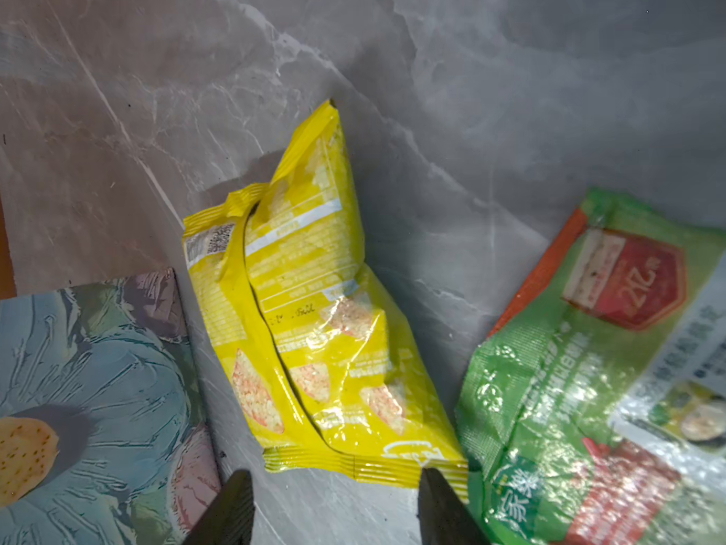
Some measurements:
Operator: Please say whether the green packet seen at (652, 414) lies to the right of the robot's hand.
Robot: Yes.
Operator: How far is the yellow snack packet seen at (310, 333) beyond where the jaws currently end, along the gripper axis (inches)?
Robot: 2.1 in.
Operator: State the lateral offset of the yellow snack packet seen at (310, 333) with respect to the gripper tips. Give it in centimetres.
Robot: Left 1.1 cm.
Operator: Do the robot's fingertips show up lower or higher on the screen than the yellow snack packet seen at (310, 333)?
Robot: Lower.
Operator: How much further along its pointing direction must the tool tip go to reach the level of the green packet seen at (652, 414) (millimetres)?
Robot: 14 mm.
